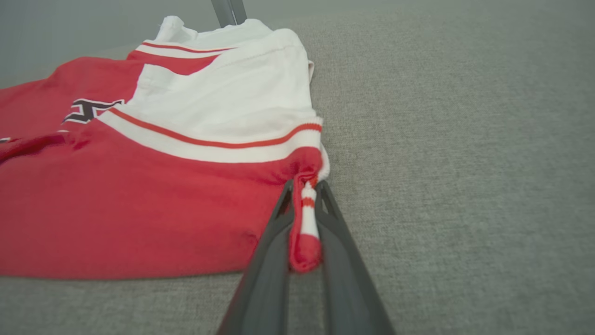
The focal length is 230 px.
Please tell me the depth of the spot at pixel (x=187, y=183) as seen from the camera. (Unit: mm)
126 millimetres.
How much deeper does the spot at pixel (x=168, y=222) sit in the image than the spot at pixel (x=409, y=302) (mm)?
25 millimetres.
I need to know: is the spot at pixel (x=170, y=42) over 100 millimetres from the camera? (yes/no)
Yes.
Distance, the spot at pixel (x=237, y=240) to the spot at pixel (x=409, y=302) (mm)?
76 millimetres.
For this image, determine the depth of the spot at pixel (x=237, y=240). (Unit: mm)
105 millimetres.
